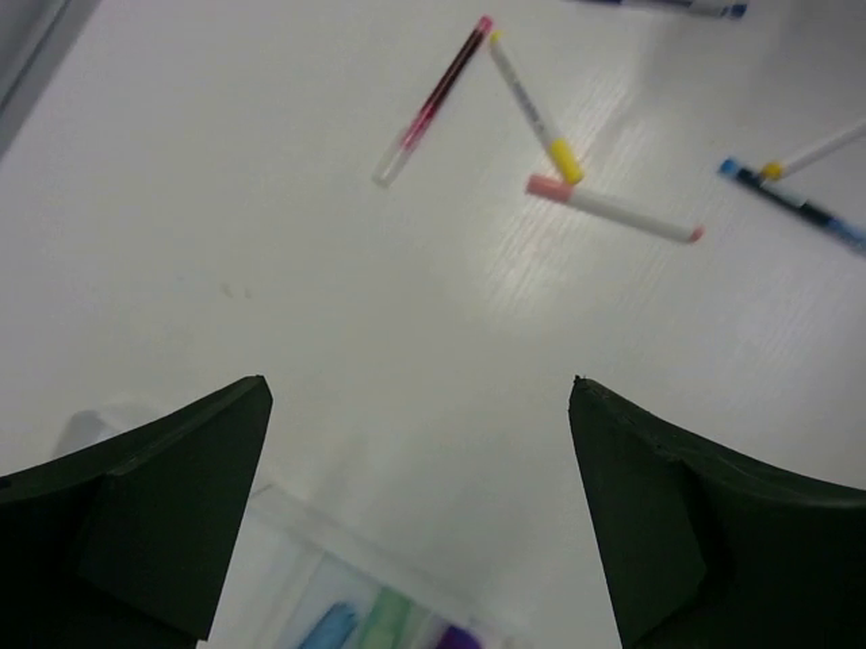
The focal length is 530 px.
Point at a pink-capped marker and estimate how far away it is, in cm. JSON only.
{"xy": [582, 199], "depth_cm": 36.9}
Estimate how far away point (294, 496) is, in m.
0.380
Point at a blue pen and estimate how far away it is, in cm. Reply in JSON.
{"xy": [750, 179], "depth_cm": 35.8}
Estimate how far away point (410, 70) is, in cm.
38.9
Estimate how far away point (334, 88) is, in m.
0.393
